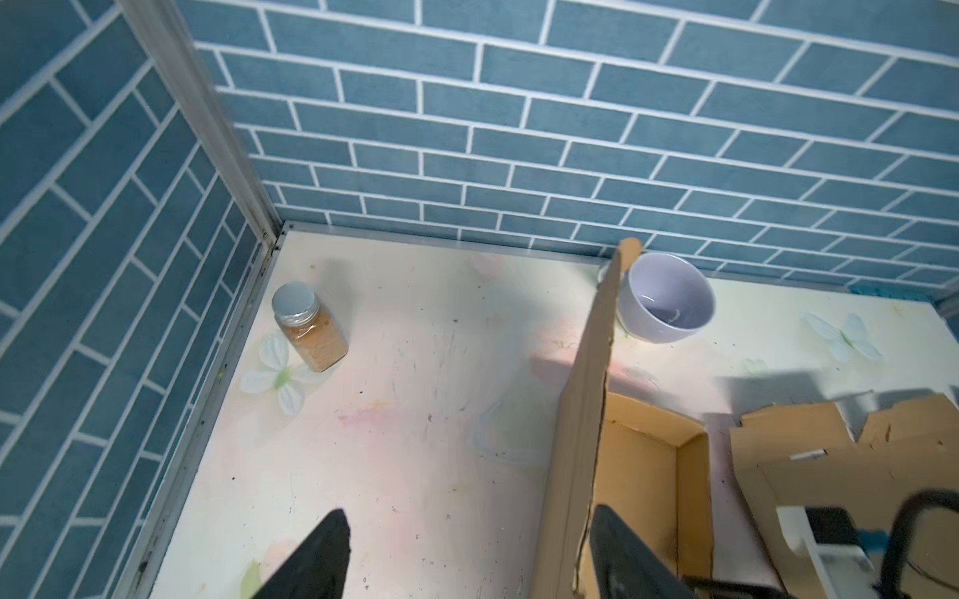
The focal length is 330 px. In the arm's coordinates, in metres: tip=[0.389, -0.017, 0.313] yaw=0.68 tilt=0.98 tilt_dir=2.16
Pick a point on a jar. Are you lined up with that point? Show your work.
Jar: pixel (311, 327)
Going straight down, the gripper lands at: (423, 529)
Offset right in the picture ≈ -0.134 m
Offset up in the picture ≈ 0.178 m
Picture right, in the arm's axes = (cos(yaw), sin(yaw)) = (cos(0.68), sin(0.68)) = (0.778, 0.629)
Picture up, in the arm's axes = (-sin(yaw), cos(yaw)) = (-0.629, 0.778)
Move = offset right × picture right + offset up × picture up = -0.134 × (0.778, 0.629) + 0.178 × (-0.629, 0.778) = (-0.216, 0.054) m
New position = tip + move = (0.389, -0.017) + (-0.216, 0.054) = (0.173, 0.037) m
Distance to move = √((-0.216)² + 0.054²) = 0.223 m
Lined up (within 0.02 m)? 0.223 ≥ 0.02, so no
